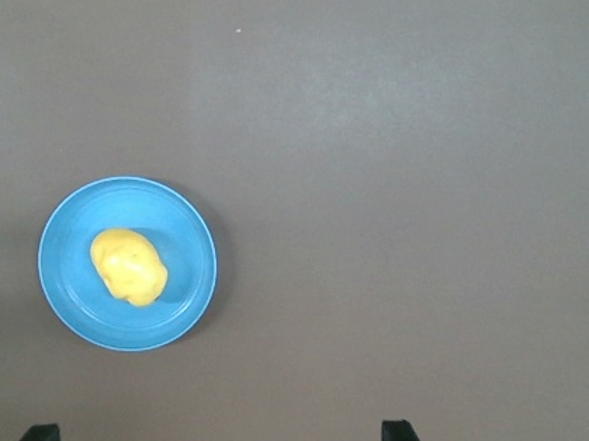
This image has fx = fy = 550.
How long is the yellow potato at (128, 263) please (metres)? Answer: approximately 0.090 metres
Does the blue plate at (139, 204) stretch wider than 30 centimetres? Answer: no
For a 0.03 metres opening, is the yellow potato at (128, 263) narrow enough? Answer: no
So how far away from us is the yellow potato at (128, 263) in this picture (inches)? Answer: approximately 22.4 inches
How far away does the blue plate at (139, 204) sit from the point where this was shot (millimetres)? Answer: approximately 607 millimetres
